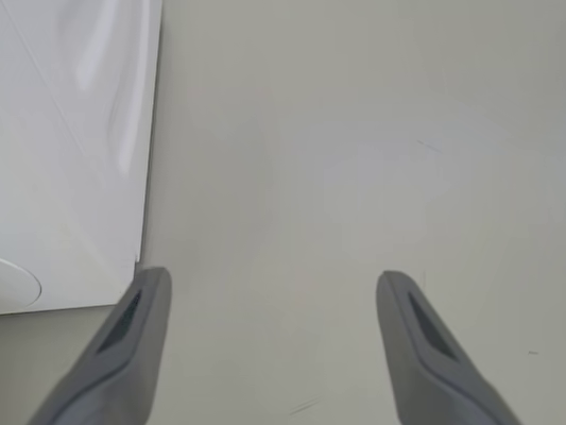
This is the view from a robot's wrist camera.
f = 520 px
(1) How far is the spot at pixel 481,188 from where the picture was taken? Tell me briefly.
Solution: The spot at pixel 481,188 appears at a camera distance of 45.5cm.
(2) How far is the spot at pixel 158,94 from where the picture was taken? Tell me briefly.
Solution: The spot at pixel 158,94 appears at a camera distance of 55.4cm.
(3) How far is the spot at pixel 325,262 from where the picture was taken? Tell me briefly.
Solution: The spot at pixel 325,262 appears at a camera distance of 42.7cm.
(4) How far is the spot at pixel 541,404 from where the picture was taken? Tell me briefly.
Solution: The spot at pixel 541,404 appears at a camera distance of 35.3cm.
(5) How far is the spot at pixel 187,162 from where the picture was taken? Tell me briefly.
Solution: The spot at pixel 187,162 appears at a camera distance of 49.9cm.
